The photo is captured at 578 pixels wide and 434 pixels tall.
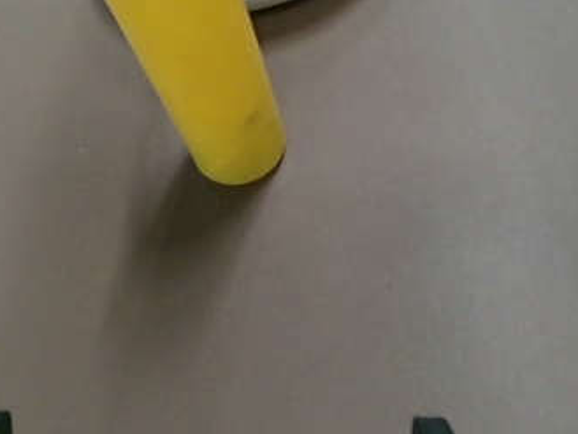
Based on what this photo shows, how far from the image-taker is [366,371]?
269 mm

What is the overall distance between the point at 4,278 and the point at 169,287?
0.274 ft

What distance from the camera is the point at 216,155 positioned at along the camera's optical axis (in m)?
0.296

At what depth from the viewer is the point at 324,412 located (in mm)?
263

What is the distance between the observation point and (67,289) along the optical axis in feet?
1.013

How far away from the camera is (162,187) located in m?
0.328

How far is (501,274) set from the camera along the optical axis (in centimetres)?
28.0

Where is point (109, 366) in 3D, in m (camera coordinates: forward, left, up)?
(0.287, 0.076, -0.063)

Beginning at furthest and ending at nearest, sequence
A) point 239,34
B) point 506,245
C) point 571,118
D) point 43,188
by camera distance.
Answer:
point 43,188 > point 571,118 > point 506,245 > point 239,34

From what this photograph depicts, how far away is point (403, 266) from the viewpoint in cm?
28.8

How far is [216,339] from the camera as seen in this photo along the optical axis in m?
0.285

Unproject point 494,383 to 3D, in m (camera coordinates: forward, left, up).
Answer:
(0.260, -0.077, -0.062)

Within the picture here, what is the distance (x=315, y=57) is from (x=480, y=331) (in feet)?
0.536

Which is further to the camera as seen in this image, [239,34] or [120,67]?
[120,67]

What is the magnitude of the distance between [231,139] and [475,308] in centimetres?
12.1

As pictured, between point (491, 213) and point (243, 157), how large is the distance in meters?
0.109

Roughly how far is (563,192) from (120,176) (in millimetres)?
205

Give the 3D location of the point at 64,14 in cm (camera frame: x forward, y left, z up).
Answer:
(40.1, 13.6, 12.3)

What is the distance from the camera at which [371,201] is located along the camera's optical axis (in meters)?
0.305

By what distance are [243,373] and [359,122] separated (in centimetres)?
13.1

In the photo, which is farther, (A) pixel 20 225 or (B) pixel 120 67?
(B) pixel 120 67

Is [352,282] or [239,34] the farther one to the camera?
[352,282]

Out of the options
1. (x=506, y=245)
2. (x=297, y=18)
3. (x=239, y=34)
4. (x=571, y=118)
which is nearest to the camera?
(x=239, y=34)
